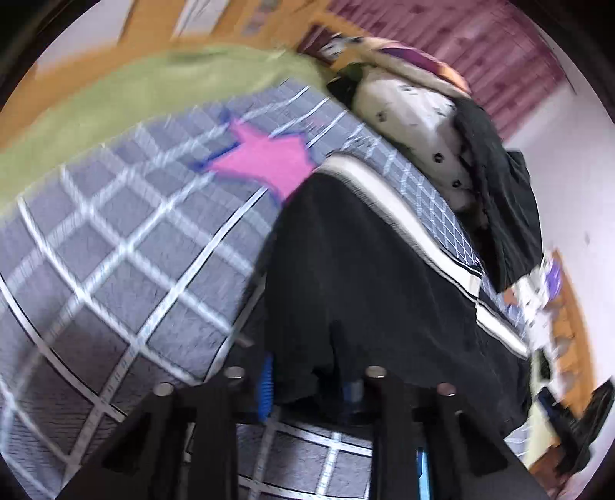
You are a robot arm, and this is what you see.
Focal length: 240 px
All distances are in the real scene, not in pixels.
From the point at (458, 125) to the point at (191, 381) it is 60.9 cm.
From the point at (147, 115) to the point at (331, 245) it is 21.8 cm.
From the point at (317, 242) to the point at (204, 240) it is 7.4 cm.
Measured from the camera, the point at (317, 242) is 15.9 cm away.
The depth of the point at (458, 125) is 37.1 cm.
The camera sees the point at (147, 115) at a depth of 15.8 cm.
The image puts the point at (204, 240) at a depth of 13.8 cm.
